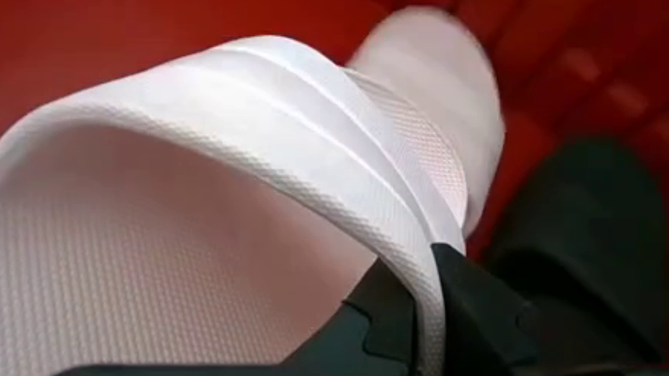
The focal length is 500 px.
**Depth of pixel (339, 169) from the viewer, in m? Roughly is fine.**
0.09

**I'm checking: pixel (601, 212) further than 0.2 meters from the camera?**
Yes

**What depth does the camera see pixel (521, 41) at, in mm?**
271

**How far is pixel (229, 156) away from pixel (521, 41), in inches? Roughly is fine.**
9

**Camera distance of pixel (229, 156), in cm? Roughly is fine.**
8

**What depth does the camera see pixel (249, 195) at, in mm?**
139

